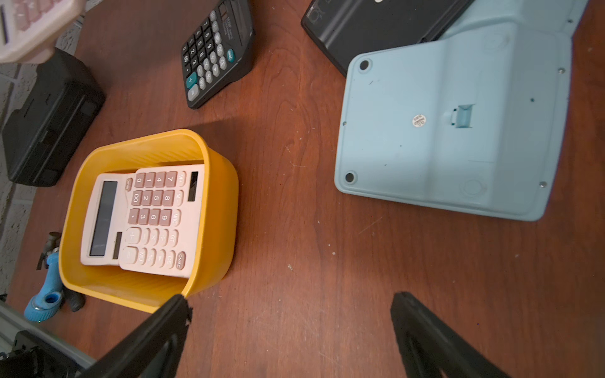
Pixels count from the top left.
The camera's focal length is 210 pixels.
Operator: How far to the side of the end effector does the black plastic calculator at [217, 49] lie?
A. 10.1 cm right
B. 10.1 cm left
Robot: B. 10.1 cm left
Operator: How far to the side of the end effector does the pale pink plastic calculator at [143, 214] lie?
A. 18.1 cm left
B. 18.1 cm right
Robot: A. 18.1 cm left
Operator: How far to the side of the end effector does the shallow yellow plastic storage box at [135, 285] lie?
A. 17.8 cm left
B. 17.8 cm right
Robot: A. 17.8 cm left
Operator: fingertips to the shallow yellow plastic storage box, forward component along the gripper's axis only?
A. 10.3 cm
B. 4.9 cm
Robot: A. 10.3 cm
Operator: In the wrist image, what vertical offset does the black plastic calculator at [217, 49] have from the end effector's pointing axis?
A. 11.3 cm up
B. 11.3 cm down
Robot: A. 11.3 cm up
